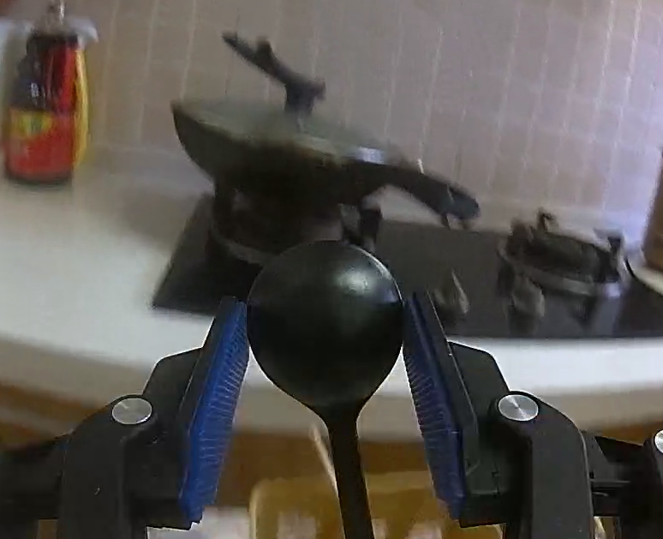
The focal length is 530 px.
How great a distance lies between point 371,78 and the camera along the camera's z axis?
908 millimetres

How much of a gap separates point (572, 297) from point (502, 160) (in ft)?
1.35

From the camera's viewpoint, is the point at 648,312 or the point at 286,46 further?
the point at 286,46

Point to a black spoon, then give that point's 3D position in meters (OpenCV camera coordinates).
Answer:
(329, 341), at (0.000, 0.016, 0.119)

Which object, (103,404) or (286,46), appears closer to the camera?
(103,404)

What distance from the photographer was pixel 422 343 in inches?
4.20

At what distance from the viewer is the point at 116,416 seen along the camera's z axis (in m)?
0.08

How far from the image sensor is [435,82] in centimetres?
92.3

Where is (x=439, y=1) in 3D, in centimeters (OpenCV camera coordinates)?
(20.4, -48.7, 86.4)

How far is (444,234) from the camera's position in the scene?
33.99 inches

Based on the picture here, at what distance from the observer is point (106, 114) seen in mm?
876

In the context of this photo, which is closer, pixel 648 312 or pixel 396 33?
pixel 648 312

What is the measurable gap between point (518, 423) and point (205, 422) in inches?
2.06

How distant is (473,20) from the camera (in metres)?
0.88

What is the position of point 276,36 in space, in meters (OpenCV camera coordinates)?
(-0.099, -0.408, 0.860)

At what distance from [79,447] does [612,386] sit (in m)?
0.52

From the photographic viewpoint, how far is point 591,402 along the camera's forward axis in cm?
47.3

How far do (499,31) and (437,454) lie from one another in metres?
0.99
